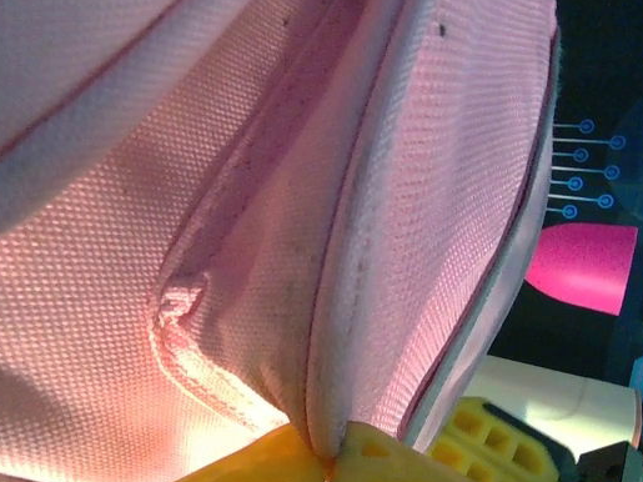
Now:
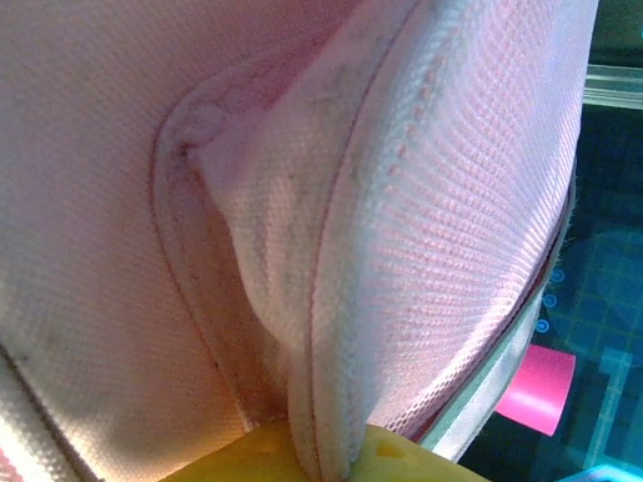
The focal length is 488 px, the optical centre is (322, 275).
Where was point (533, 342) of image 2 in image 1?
[592, 222]
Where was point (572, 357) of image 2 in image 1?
[635, 231]
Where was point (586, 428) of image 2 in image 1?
out of view
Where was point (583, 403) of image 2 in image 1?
out of view
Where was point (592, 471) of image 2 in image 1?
out of view
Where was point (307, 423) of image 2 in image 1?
moved
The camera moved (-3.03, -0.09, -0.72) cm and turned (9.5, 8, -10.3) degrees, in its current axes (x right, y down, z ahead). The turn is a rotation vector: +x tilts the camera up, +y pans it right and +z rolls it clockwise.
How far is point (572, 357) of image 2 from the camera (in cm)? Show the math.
Match in image 1: (635, 231)
Lens distortion: small
Without the rotation = (635, 231) rotated by (-9.5, -8, 10.3) degrees = (544, 359)
Shift in x = 544 - 572 = -28 px
Pixels from centre = 544 - 322 = 222 px
Depth = (focal length * move right - pixels from centre * move ahead) / shift = (488 * (-3.03) - 222 * (-0.72)) / (-28) = (-1478.64 - (-159.84)) / (-28) = -1318.8 / (-28) = 47.1 cm
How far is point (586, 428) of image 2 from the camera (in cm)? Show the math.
Match in image 1: out of view, so can't triangulate
Depth by eye ≈ 64.3 cm
